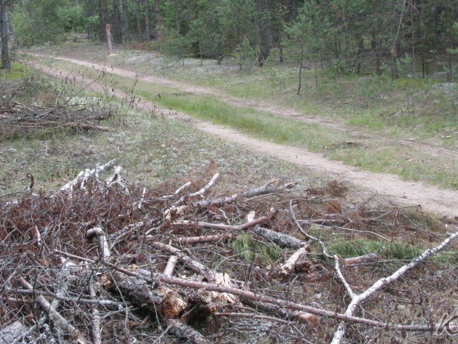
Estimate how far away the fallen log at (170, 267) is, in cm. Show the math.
Edge pixels: (174, 255), (166, 276)
Actual size ≈ 20.3 cm
Size in the image = √((174 - 166)² + (276 - 255)²) = 22 px
Focal length ≈ 510 px
Depth = focal length × actual size / size in the image = 510 × 20.3 / 22 = 470.6 cm
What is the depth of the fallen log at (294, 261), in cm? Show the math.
Edge pixels: (308, 245), (282, 273)
Actual size ≈ 38.2 cm
Size in the image = √((308 - 282)² + (273 - 245)²) = 38 px
Depth = focal length × actual size / size in the image = 510 × 38.2 / 38 = 512.7 cm
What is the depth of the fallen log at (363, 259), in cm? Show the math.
Edge pixels: (343, 262), (379, 255)
Actual size ≈ 38.7 cm
Size in the image = √((379 - 343)² + (262 - 255)²) = 37 px
Depth = focal length × actual size / size in the image = 510 × 38.7 / 37 = 533.4 cm
